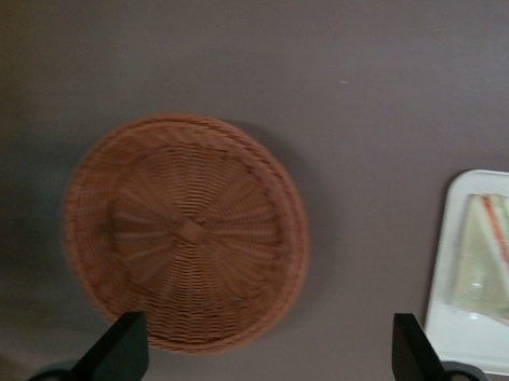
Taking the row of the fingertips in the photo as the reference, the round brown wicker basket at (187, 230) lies above it.
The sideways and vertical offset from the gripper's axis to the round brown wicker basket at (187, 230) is 13.3 cm left and 6.5 cm down.
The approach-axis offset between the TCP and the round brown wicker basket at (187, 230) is 35.8 cm.
